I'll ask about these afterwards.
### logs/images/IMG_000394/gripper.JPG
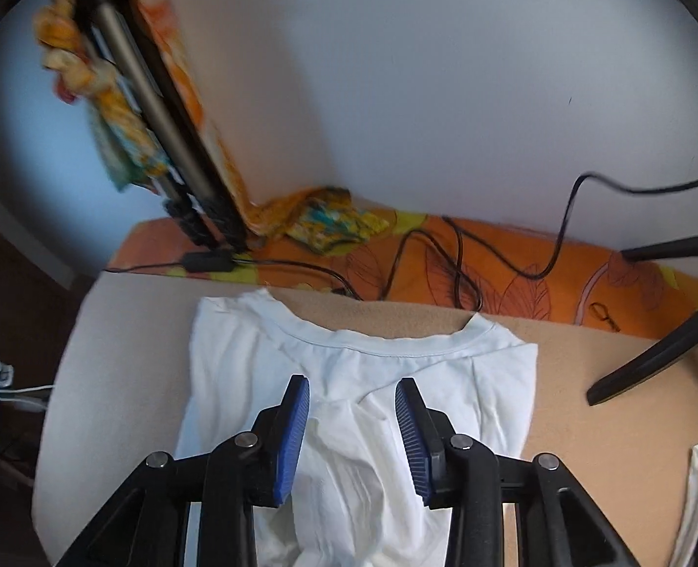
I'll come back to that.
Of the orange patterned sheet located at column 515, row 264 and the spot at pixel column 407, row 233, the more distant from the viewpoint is the spot at pixel column 407, row 233.
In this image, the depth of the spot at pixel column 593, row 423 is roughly 13.8 cm.
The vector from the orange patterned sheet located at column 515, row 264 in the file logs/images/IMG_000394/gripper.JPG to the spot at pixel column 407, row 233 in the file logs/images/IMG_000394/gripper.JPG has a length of 9.4 cm.
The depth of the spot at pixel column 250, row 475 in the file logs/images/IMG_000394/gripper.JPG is 6.0 cm.
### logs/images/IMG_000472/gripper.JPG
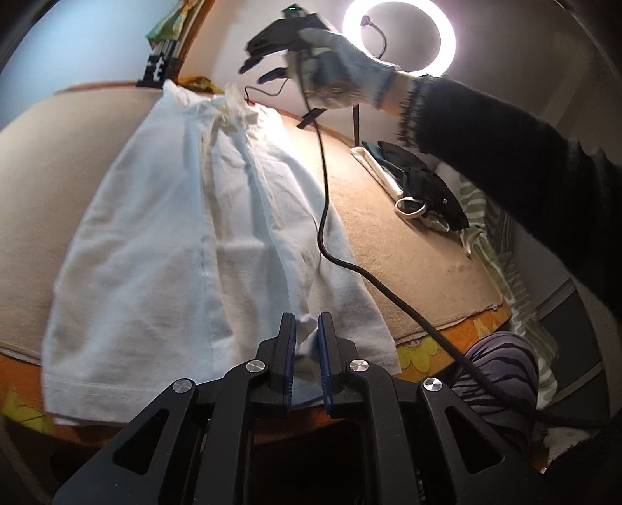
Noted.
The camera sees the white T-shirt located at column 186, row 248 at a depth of 14.3 cm.
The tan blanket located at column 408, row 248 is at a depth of 32.3 cm.
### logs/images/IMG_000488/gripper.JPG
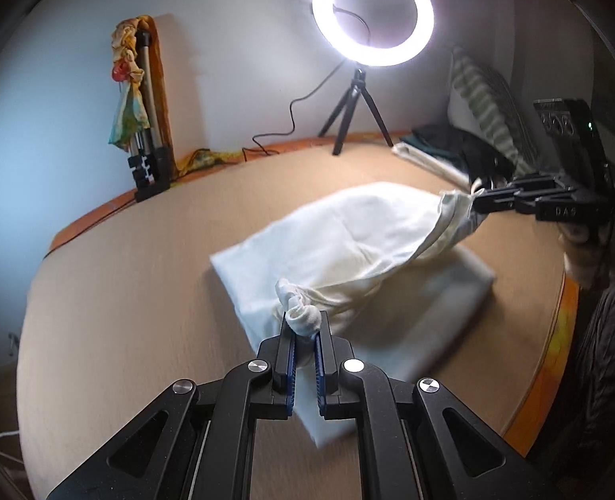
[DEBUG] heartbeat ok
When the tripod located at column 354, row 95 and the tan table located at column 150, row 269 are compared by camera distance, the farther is the tripod.
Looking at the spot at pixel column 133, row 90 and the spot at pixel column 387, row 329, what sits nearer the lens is the spot at pixel column 387, row 329.
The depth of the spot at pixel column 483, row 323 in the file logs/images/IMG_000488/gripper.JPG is 18.6 cm.
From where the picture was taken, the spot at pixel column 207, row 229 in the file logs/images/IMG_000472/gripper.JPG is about 16.4 cm away.
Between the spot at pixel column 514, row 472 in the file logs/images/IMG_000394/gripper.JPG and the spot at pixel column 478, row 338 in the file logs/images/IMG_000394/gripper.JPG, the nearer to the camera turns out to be the spot at pixel column 514, row 472 in the file logs/images/IMG_000394/gripper.JPG.
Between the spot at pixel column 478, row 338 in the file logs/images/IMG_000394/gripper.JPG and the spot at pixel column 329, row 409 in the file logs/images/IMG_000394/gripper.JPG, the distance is 10.7 cm.
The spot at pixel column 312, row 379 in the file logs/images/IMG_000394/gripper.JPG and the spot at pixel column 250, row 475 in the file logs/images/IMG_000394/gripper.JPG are 13.5 cm apart.
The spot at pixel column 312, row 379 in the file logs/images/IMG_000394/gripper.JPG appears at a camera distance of 19.3 cm.
